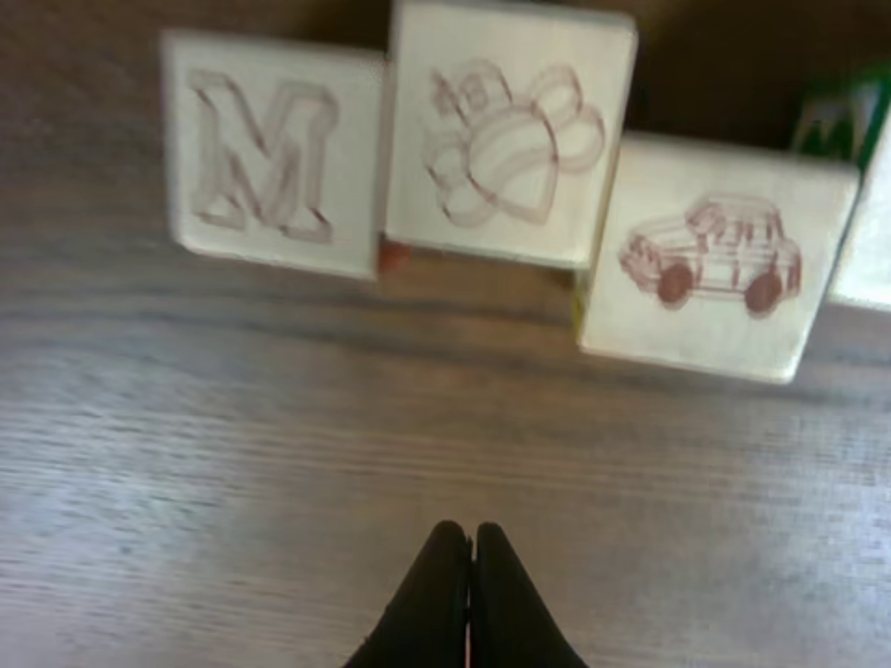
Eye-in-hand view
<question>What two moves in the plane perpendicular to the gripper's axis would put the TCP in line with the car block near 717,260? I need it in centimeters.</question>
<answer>right by 3.4 cm; up by 4.6 cm</answer>
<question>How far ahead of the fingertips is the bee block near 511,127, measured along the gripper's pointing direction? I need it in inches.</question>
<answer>0.4 in</answer>
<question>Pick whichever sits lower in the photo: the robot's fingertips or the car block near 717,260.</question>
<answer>the robot's fingertips</answer>
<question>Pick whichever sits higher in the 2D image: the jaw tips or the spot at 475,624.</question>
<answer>the jaw tips</answer>
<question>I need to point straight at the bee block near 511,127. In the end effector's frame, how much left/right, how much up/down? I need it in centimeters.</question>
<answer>right by 0.6 cm; up by 6.3 cm</answer>
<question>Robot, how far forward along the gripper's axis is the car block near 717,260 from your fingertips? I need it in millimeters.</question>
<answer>6 mm</answer>
